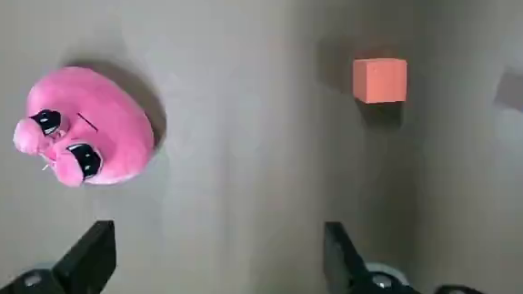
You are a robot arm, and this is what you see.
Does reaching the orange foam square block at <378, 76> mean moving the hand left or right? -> right
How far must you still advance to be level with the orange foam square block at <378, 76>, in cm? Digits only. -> 37.6
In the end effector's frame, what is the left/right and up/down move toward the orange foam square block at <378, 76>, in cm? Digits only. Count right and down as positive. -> 20.6, -5.8
